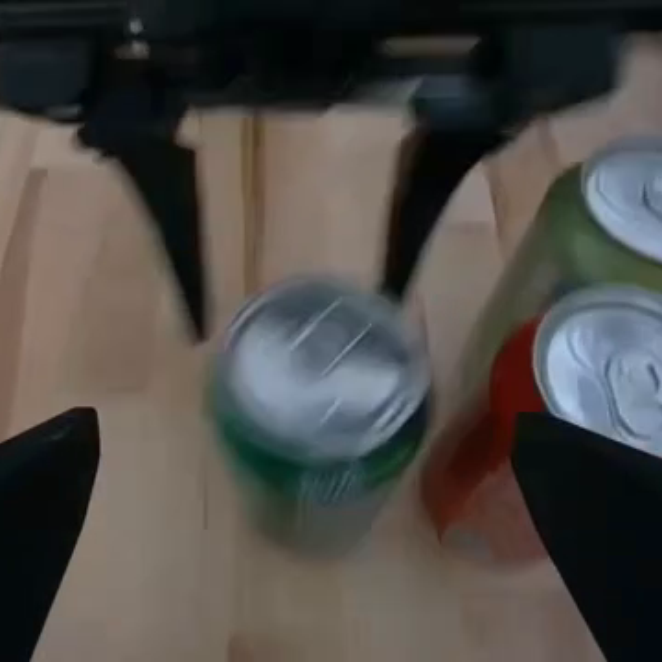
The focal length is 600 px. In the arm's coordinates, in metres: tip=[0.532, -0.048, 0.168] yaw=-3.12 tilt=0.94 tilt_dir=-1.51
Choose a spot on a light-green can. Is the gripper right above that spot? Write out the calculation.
Light-green can: pixel (640, 221)
Going straight down, the gripper lands at: (306, 605)
Offset right in the picture ≈ 0.108 m
Offset up in the picture ≈ 0.087 m
Picture right, in the arm's axes = (cos(yaw), sin(yaw)) = (cos(-3.12), sin(-3.12)) = (-1.000, -0.022)
Picture up, in the arm's axes = (-sin(yaw), cos(yaw)) = (0.022, -1.000)
Move = offset right * picture right + offset up * picture up = 0.108 * (-1.000, -0.022) + 0.087 * (0.022, -1.000) = (-0.106, -0.089) m
Goal = tip + move = (0.532, -0.048) + (-0.106, -0.089) = (0.426, -0.137) m
Length of the move = sqrt((-0.106)^2 + (-0.089)^2) = 0.138 m
Lined up (within 0.02 m)? 0.138 >= 0.02, so no
